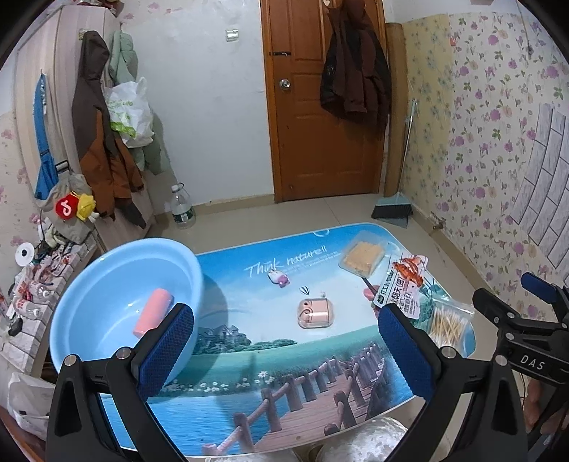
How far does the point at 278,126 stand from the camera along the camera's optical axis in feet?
4.715

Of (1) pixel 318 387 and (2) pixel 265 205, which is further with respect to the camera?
(2) pixel 265 205

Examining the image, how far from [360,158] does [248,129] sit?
90.7 cm

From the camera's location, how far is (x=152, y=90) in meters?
1.103

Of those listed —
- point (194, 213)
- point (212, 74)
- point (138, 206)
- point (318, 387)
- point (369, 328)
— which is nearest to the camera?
point (318, 387)

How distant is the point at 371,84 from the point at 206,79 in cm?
108.5

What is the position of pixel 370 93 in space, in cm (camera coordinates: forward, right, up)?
(117.3, 55.7, 91.0)

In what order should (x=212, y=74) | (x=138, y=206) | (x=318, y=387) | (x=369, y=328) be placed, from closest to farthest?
(x=318, y=387) < (x=369, y=328) < (x=212, y=74) < (x=138, y=206)

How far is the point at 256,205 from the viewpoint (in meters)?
1.758

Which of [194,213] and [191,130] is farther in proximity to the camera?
[194,213]

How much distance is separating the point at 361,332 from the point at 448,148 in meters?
1.345

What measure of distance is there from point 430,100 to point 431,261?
1.059 metres

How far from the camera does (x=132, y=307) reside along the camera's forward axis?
0.995 ft

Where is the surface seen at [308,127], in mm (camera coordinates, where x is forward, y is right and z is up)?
(1471, 174, 749)

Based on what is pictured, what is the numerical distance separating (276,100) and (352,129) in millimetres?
615

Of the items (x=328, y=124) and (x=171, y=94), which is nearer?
(x=171, y=94)

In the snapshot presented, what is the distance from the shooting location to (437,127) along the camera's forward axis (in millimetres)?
1058

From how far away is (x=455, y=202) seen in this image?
1.059 metres

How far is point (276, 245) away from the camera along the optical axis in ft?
1.456

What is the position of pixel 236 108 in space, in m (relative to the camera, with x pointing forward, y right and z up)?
(1.323, -0.327, 0.838)

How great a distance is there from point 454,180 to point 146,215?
7.000 feet

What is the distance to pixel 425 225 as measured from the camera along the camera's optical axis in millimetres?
1353

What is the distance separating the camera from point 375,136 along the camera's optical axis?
156.2 cm
